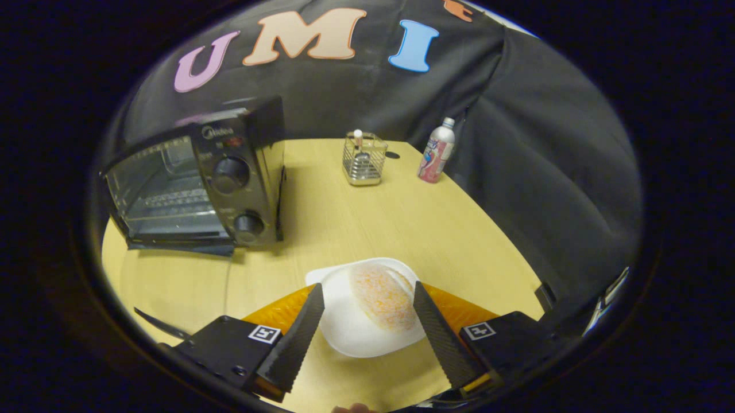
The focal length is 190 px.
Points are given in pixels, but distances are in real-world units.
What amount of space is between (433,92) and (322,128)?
44.4 centimetres

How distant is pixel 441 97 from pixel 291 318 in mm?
829

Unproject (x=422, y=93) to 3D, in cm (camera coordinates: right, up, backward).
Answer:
(18.7, 50.8, -53.4)

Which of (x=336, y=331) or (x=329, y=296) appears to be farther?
(x=329, y=296)

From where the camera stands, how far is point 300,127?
53.5cm

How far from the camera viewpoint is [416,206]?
1.225 feet

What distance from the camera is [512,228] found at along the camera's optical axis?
620 mm

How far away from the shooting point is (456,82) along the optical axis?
1.674ft

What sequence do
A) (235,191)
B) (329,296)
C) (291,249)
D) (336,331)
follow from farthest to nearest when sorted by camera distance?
(291,249)
(329,296)
(336,331)
(235,191)

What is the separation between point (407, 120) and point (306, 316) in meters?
0.735

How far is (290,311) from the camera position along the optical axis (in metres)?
0.093

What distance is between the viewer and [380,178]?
17.10 inches

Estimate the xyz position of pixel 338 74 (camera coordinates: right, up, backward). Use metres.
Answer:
(-0.103, 0.496, -0.419)

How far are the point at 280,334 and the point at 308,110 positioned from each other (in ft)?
2.112

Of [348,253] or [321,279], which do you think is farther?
[348,253]

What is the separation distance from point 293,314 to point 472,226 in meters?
0.373

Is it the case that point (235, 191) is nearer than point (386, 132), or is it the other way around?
point (235, 191)

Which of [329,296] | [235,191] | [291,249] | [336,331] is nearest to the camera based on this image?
[235,191]

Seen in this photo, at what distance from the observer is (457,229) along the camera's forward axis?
34.0cm

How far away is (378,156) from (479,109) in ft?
1.959

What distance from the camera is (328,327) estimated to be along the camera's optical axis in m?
0.164

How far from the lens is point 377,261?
246 mm

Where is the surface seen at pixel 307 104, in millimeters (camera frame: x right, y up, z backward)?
(-204, 401, -476)
